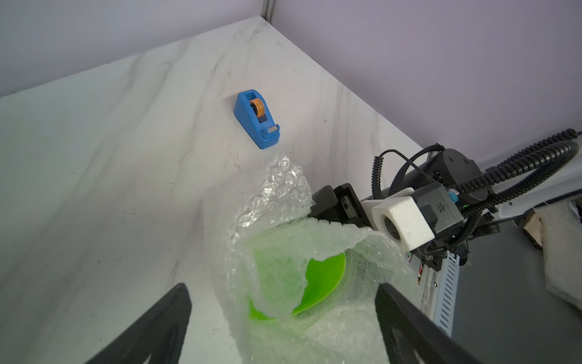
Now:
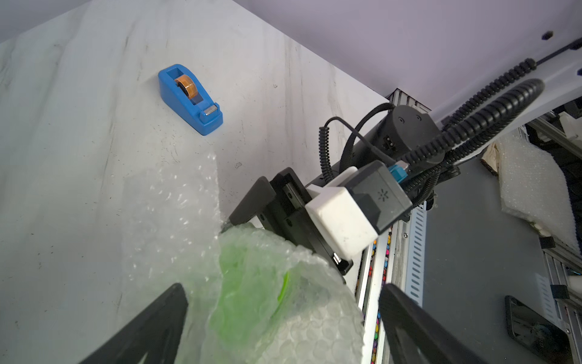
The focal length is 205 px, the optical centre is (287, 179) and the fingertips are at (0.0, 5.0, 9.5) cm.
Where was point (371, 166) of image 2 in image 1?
[431, 186]
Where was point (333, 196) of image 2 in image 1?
[401, 201]
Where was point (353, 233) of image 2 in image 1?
[416, 231]
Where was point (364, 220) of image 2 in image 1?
[424, 223]
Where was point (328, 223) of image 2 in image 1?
[396, 219]
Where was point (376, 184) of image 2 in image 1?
[435, 198]
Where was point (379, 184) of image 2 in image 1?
[438, 199]
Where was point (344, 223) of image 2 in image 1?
[409, 222]
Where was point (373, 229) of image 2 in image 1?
[431, 231]
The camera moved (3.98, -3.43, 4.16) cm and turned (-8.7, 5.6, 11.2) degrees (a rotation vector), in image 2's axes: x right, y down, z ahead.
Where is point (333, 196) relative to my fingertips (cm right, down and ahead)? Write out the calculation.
In image 1: (401, 201)
Lens distortion: small
Corrected for the turn = (401, 201) rotated by (8.7, -5.6, -11.2) degrees = (375, 150)
Shift in y = 150 − 196 = -46 px
Pixels from centre = 150 − 179 = -29 px
Depth = (focal length × move down − pixels from centre × move ahead) / shift = (205 × (-3.43) − (-29) × 4.16) / (-46) = (-703.15 − (-120.64)) / (-46) = -582.51 / (-46) = 12.7 cm
Right of the camera = (x − centre x) × depth / focal length = (333 − 287) × 12.7 / 205 = 2.8 cm
Down from the camera = (y − centre y) × depth / focal length = (196 − 179) × 12.7 / 205 = 1.1 cm
Offset = (right, down, depth) − fingertips = (2.8, 1.1, 12.7) − (0.0, 5.0, 9.5) = (2.8, -3.9, 3.2) cm
Between the fingers? no
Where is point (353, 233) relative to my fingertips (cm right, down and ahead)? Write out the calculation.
In image 1: (416, 231)
Lens distortion: small
Corrected for the turn = (416, 231) rotated by (8.7, -5.6, -11.2) degrees = (392, 175)
Shift in y = 175 − 233 = -58 px
Pixels from centre = 175 − 179 = -4 px
Depth = (focal length × move down − pixels from centre × move ahead) / shift = (205 × (-3.43) − (-4) × 4.16) / (-58) = (-703.15 − (-16.64)) / (-58) = -686.51 / (-58) = 11.8 cm
Right of the camera ≈ 3.9 cm
Down from the camera ≈ 2.9 cm
Offset = (right, down, depth) − fingertips = (3.9, 2.9, 11.8) − (0.0, 5.0, 9.5) = (3.9, -2.1, 2.3) cm
Between the fingers? no
